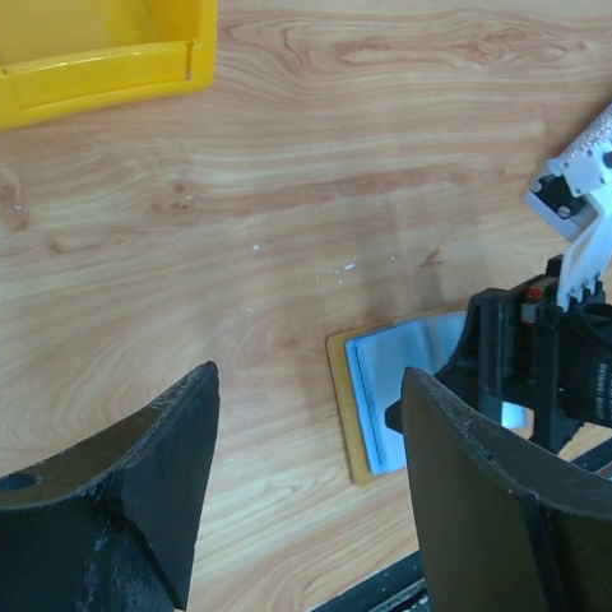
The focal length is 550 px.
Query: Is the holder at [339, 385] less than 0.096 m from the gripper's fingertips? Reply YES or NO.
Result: NO.
